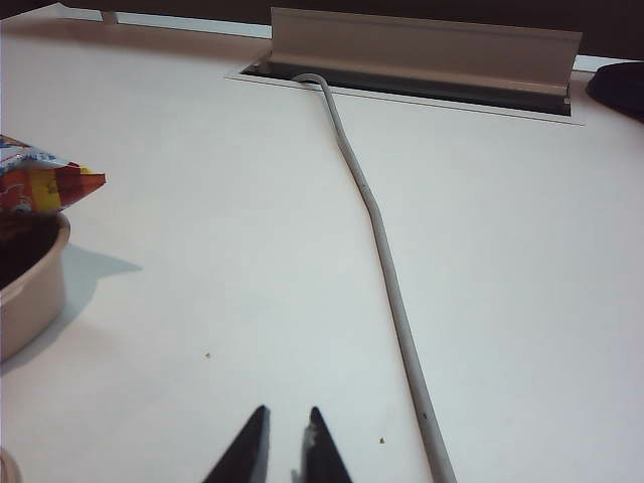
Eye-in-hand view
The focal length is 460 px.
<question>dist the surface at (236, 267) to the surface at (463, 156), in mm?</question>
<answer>That's roughly 223 millimetres.</answer>
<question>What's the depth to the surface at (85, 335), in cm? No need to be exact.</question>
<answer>I'd estimate 25 centimetres.</answer>
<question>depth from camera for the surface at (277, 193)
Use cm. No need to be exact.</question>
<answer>Looks like 36 centimetres.</answer>
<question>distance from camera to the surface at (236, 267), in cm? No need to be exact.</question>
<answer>Around 29 centimetres.</answer>
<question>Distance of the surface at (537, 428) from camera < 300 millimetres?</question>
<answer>Yes</answer>
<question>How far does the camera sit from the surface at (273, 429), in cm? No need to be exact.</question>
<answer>It's about 21 centimetres away.</answer>
